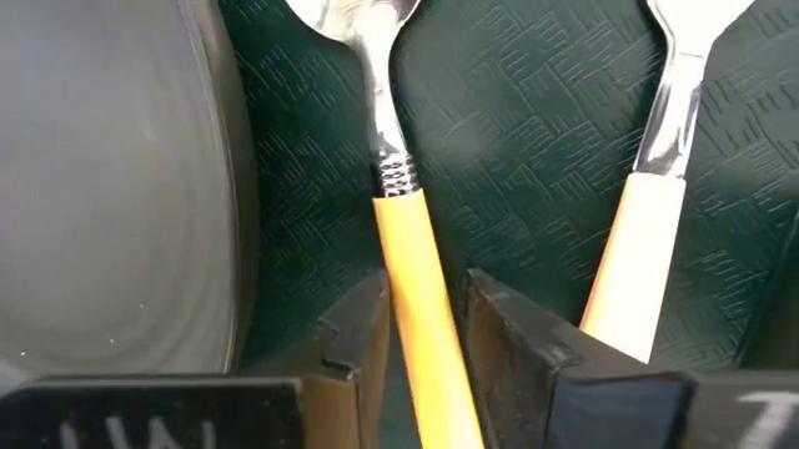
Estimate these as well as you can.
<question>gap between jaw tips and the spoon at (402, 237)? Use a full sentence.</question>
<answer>The spoon at (402, 237) is located 2.0 centimetres from the end effector's fingertips.</answer>
